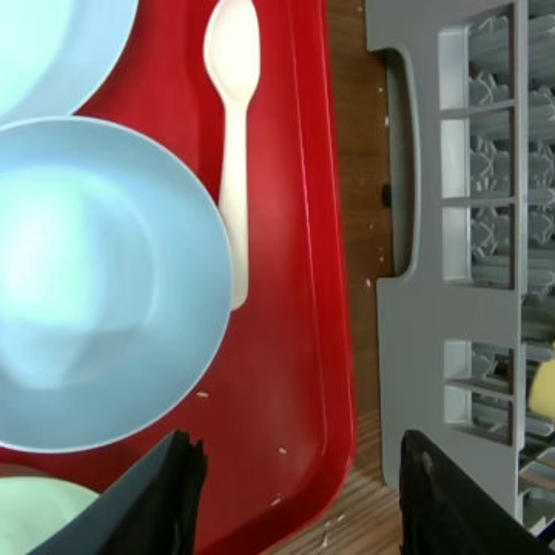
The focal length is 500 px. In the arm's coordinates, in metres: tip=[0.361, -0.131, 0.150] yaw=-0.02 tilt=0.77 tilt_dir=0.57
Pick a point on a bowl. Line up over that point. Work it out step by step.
Bowl: pixel (54, 285)
Going straight down, the gripper lands at: (73, 337)
Error right in the picture ≈ -0.008 m
Error up in the picture ≈ 0.023 m
Picture right, in the arm's axes = (cos(yaw), sin(yaw)) = (cos(-0.02), sin(-0.02)) = (1.000, -0.020)
Picture up, in the arm's axes = (-sin(yaw), cos(yaw)) = (0.020, 1.000)
Move = error right × picture right + error up × picture up = -0.008 × (1.000, -0.020) + 0.023 × (0.020, 1.000) = (-0.008, 0.023) m
Target = tip + move = (0.361, -0.131) + (-0.008, 0.023) = (0.353, -0.108) m
Length of the move = √((-0.008)² + 0.023²) = 0.024 m
Lined up already (within 0.02 m)? 0.024 ≥ 0.02, so no
